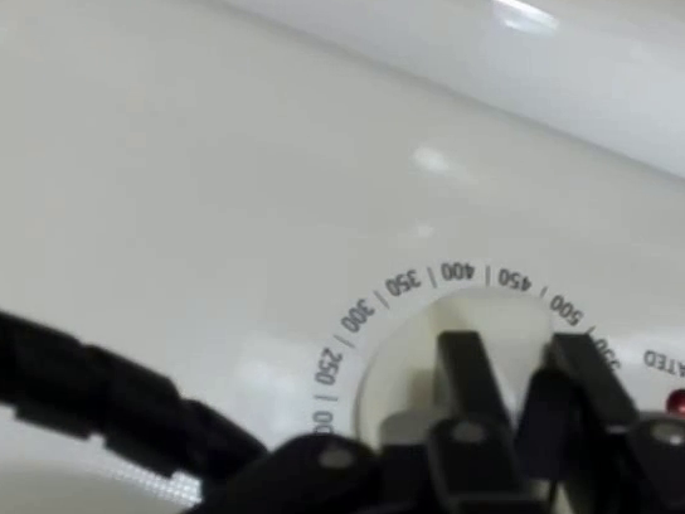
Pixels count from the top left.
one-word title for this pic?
Dial
What distance is the point at [498, 272] from the camera at (inches)?
8.0 inches
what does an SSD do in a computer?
Stores data on flash memory
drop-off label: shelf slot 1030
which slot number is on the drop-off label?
The label says slot 1030.
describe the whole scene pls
Black gripper fingers are reaching over a round white knob on a glossy white panel. Numbers are printed in an arc around the knob, and there's a small red dot at the right edge. A black segmented cable or arm comes in from the left.
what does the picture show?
A black robot gripper is at a white knob with a numbered scale on a shiny white surface.
